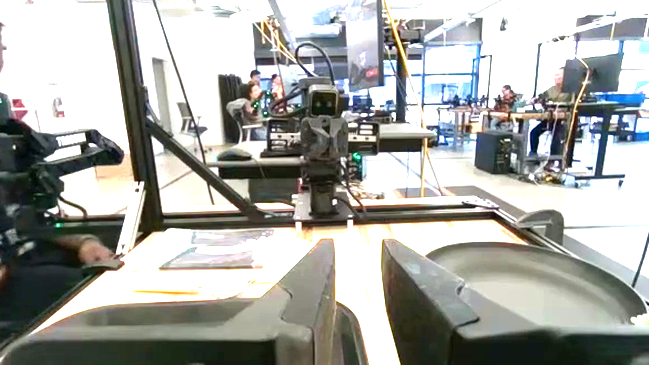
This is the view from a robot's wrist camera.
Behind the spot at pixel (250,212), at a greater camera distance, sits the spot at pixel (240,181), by 0.55 m.
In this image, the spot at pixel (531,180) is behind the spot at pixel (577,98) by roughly 0.58 m.
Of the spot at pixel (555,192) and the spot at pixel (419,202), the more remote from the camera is the spot at pixel (555,192).
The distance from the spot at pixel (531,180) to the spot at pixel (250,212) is 4.37 m.
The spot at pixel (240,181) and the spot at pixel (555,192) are 3.77 m apart.
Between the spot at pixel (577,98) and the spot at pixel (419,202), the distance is 3.78 m.
